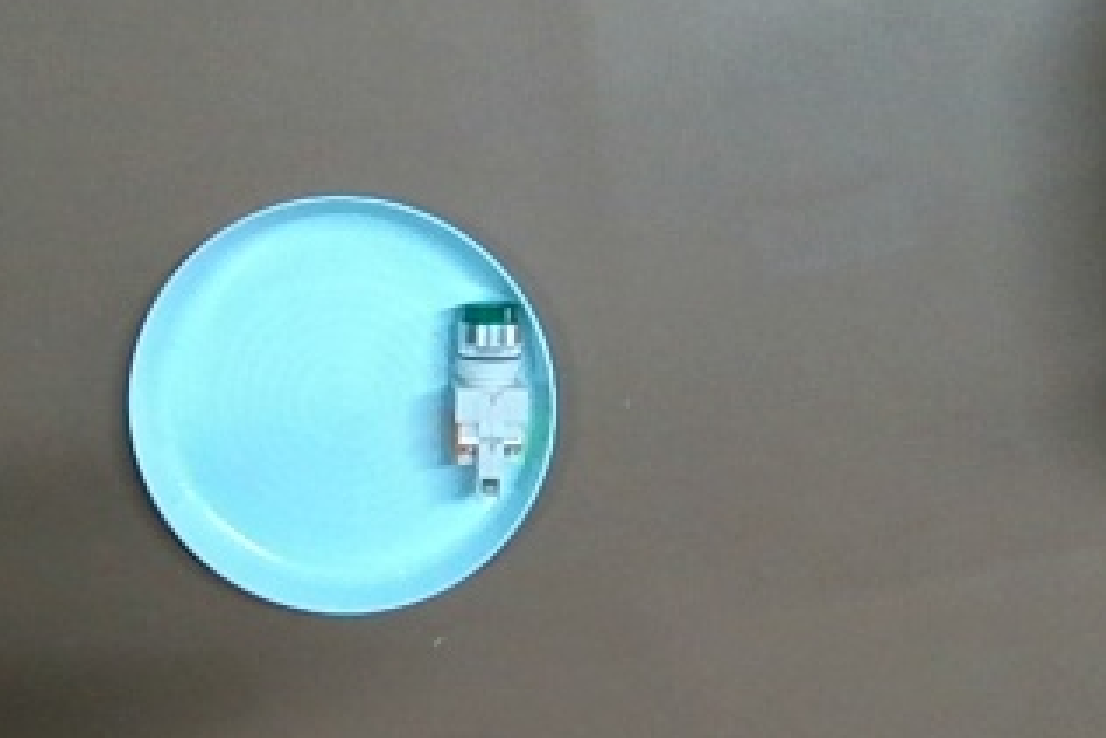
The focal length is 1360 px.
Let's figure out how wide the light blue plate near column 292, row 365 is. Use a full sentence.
The light blue plate near column 292, row 365 is roughly 0.185 meters across.
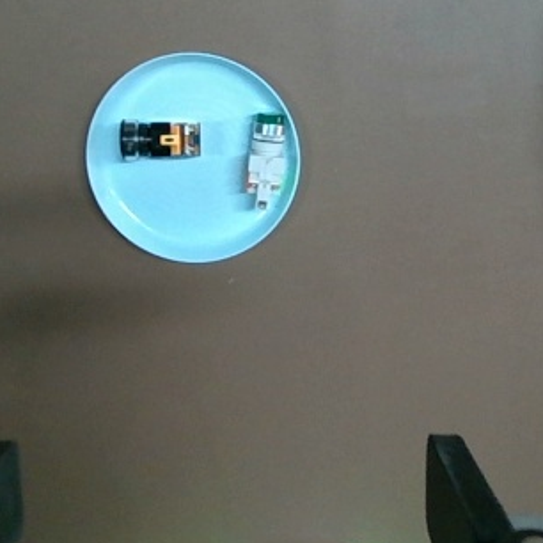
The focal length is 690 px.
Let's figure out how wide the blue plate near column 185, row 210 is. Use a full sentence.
The blue plate near column 185, row 210 is roughly 0.187 meters across.
